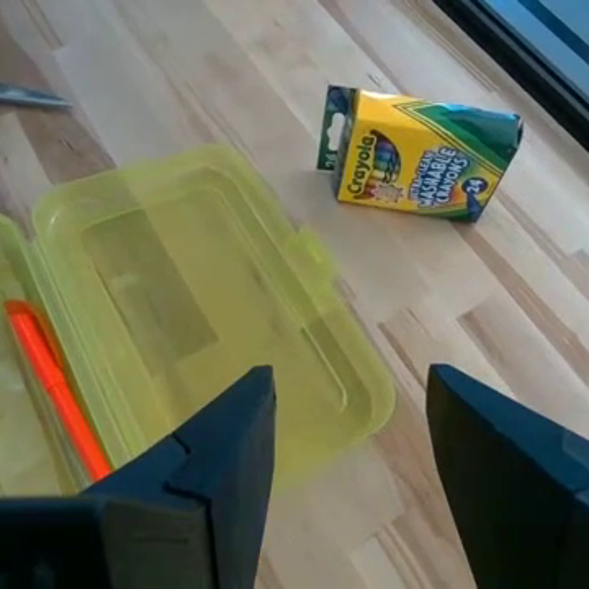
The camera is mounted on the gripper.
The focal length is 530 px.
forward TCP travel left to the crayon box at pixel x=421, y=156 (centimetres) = 23.5
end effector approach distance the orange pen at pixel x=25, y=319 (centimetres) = 18.6
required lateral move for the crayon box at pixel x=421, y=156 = right
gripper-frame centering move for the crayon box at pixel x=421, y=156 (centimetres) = right by 5.7 and up by 2.2
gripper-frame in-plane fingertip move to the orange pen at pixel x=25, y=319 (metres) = left by 0.176 and down by 0.065
